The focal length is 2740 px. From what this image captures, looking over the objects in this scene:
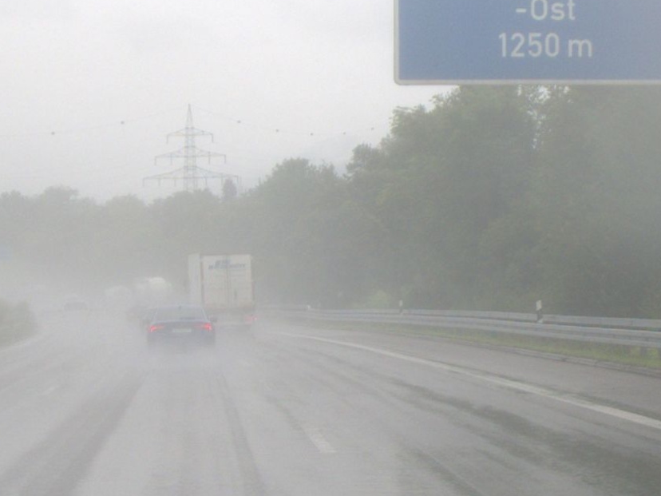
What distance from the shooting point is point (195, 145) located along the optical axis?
49919 mm

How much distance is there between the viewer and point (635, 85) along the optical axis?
5006 centimetres

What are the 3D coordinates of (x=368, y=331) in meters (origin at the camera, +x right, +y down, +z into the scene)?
(0.70, 1.51, 50.15)

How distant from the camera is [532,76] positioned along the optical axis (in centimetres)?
4992

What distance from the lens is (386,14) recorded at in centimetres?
4999

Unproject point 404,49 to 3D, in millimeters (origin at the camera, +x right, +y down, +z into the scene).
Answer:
(1342, -3570, 49961)

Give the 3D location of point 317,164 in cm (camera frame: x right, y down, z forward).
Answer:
(-24, -152, 5014)

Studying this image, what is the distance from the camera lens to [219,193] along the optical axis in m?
49.9

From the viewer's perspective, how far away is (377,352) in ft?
164

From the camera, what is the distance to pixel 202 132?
49967 millimetres

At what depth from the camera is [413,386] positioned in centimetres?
5011

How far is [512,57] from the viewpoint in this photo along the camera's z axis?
49923 mm
